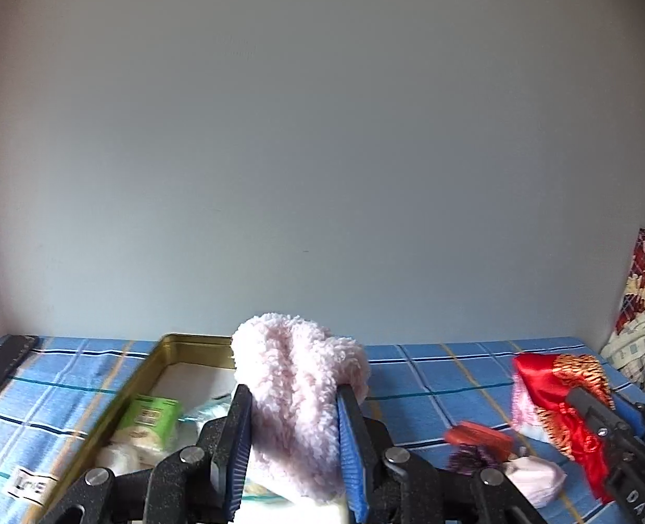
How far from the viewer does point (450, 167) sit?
419mm

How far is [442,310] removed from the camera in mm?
471

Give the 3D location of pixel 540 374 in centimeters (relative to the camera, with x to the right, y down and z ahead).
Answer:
(13.5, 6.1, 15.3)

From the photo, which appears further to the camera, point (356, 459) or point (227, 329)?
point (227, 329)

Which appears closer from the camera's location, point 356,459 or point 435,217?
point 356,459

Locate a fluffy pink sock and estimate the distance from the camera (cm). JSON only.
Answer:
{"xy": [299, 379], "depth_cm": 10.8}

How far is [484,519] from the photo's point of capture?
1.82 inches

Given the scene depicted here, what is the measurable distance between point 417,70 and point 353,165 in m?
0.177

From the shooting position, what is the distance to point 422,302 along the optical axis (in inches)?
18.17

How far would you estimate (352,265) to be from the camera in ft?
1.413

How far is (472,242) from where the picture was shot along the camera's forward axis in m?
0.452

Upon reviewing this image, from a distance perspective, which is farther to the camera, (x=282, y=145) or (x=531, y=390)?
(x=282, y=145)

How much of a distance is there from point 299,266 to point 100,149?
0.318 meters

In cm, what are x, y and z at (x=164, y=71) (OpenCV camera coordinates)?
(-19.3, -25.8, 32.5)

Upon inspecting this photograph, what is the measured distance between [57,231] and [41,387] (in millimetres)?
222

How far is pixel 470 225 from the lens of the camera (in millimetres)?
445

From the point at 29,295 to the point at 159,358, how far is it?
0.950 ft

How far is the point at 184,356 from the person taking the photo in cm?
34.8
